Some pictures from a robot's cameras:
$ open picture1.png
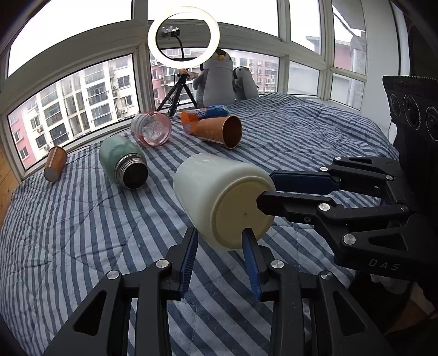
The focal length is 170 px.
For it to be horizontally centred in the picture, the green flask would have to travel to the right.
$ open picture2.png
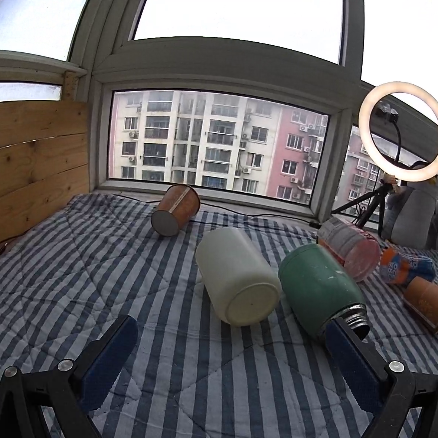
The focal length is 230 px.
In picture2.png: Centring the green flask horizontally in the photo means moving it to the left.
